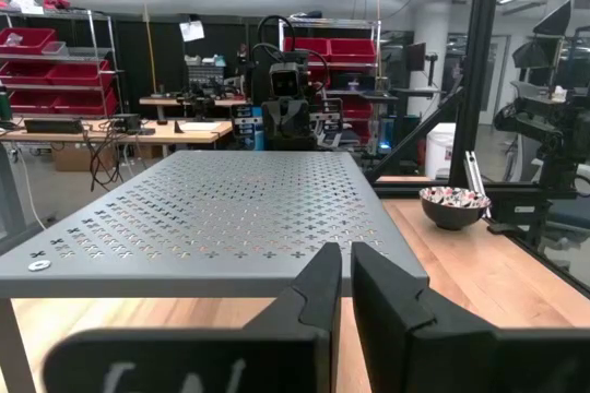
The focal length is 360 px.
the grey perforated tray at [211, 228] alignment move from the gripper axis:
0.079 m left, 0.041 m down.
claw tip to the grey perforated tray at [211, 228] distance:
0.145 m.
